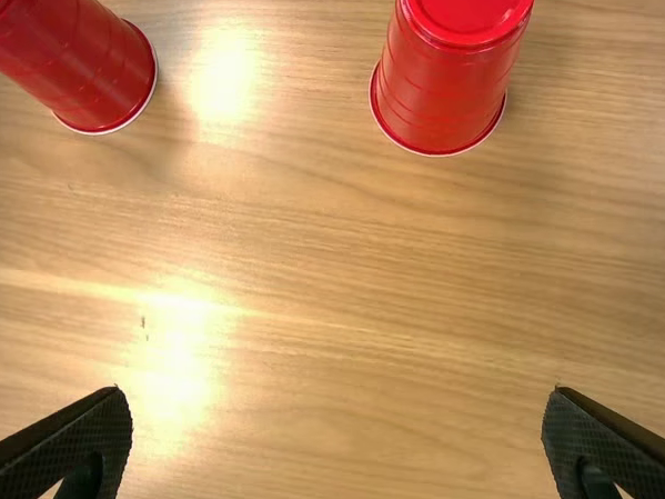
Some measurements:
[request] From the camera's point of view, which is nearer: the spot at pixel (479, 96) or the spot at pixel (464, 255)?
[1] the spot at pixel (479, 96)
[2] the spot at pixel (464, 255)
[reply] 1
[request] From the camera's point of view, which is nearer: the spot at pixel (339, 61) or the spot at pixel (22, 65)?
[1] the spot at pixel (339, 61)
[2] the spot at pixel (22, 65)
[reply] 2
[request] Please estimate how far the spot at pixel (22, 65) lies from the spot at pixel (389, 323).
[1] 14.2 cm
[2] 7.0 cm
[3] 28.8 cm
[reply] 3
[request] what depth is the spot at pixel (525, 259) at
[1] 16.0 cm
[2] 29.8 cm
[reply] 2
